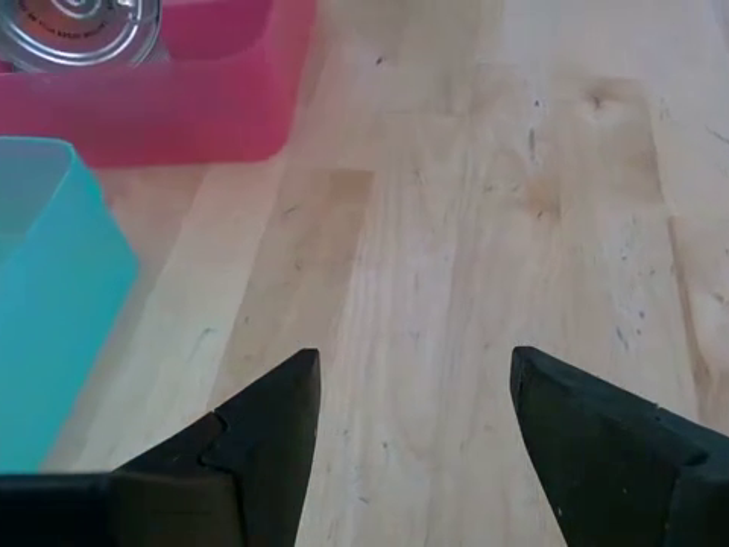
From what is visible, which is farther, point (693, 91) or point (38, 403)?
point (693, 91)

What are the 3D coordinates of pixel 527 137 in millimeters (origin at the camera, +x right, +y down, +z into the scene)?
(85, -71, 257)

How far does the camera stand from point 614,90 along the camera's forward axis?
0.878 feet

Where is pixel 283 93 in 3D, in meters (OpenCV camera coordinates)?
(-0.042, -0.093, 0.256)

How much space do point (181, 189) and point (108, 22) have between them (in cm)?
10.5

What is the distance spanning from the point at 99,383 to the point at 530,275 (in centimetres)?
19.1

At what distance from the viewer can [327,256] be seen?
0.23 metres

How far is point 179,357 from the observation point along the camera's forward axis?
0.21 m

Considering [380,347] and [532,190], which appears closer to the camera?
[380,347]

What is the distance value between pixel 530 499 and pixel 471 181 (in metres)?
0.15

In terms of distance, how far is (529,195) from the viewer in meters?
0.24

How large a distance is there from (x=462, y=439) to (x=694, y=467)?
5.06 inches

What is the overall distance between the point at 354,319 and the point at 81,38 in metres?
0.22

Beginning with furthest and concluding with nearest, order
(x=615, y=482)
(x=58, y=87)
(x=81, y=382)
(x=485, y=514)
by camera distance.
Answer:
(x=58, y=87)
(x=81, y=382)
(x=485, y=514)
(x=615, y=482)

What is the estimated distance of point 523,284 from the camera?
21.1cm

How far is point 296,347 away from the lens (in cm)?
20.8

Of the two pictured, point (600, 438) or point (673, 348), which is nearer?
point (600, 438)

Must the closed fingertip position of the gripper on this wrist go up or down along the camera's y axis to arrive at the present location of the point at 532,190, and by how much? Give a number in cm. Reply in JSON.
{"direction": "up", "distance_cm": 6.0}

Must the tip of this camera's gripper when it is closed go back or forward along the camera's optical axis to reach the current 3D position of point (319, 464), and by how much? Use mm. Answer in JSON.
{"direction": "forward", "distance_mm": 71}

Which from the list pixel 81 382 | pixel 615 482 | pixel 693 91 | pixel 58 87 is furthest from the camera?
pixel 693 91

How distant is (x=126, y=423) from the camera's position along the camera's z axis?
0.651 feet

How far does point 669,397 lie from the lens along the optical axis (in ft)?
0.58

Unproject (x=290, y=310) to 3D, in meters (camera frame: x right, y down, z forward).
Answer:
(-0.032, 0.016, 0.218)

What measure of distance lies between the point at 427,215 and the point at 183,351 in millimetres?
128

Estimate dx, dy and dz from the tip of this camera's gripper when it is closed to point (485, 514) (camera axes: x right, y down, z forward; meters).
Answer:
(0.030, 0.061, 0.056)

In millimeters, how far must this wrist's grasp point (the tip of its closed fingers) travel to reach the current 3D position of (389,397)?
87

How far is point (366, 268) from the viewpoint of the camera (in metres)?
0.23
